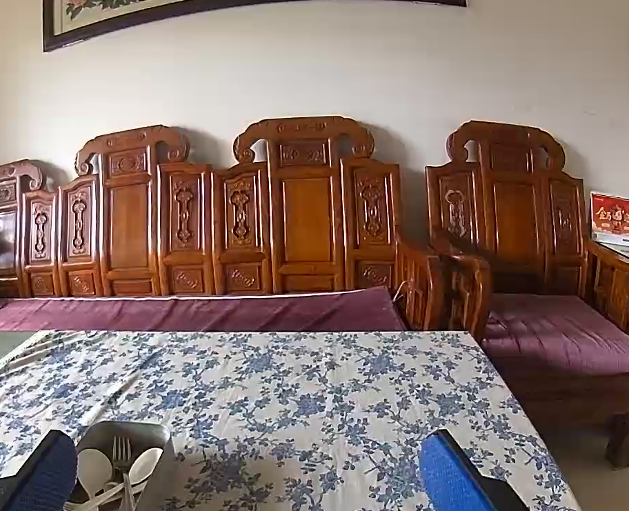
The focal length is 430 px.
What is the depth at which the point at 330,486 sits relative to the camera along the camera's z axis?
469 mm

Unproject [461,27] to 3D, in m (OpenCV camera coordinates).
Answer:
(0.625, -0.936, 1.486)

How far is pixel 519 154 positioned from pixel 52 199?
6.483ft

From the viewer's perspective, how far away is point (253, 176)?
5.205 ft

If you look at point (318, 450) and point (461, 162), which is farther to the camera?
point (461, 162)

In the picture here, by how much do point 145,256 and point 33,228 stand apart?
2.017 ft

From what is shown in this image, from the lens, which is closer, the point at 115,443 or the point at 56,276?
the point at 115,443

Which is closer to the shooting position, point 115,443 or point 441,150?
point 115,443

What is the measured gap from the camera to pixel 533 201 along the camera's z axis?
152.5 cm

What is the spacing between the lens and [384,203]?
1.562 m

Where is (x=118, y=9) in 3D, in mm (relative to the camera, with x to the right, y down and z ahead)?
(-780, -1107, 1484)

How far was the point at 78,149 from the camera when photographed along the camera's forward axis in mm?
1638

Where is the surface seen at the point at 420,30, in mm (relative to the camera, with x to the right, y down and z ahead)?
(448, -905, 1501)

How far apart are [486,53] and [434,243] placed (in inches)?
33.51

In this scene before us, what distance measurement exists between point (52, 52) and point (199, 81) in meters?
0.768

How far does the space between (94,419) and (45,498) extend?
2.037ft

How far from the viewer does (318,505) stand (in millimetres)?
438

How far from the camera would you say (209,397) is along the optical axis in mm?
669

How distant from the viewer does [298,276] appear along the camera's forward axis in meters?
1.570

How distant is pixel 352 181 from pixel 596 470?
1340mm

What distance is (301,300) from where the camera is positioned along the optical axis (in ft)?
4.774
